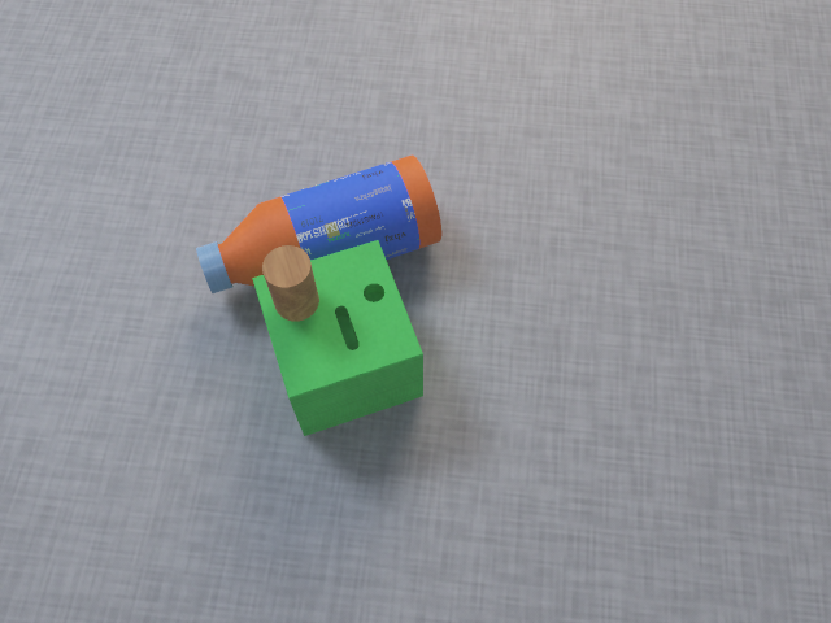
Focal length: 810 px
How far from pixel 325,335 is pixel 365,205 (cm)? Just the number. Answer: 9
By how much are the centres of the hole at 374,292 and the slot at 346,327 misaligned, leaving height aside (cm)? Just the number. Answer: 3
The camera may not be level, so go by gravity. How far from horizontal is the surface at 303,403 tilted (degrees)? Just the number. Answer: 90
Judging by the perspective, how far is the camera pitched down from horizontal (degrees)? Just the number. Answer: 63
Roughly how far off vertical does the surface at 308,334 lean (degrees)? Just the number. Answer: 90
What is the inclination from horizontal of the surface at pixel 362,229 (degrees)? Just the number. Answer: 44
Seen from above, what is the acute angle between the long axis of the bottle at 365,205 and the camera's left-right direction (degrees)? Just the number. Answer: 21
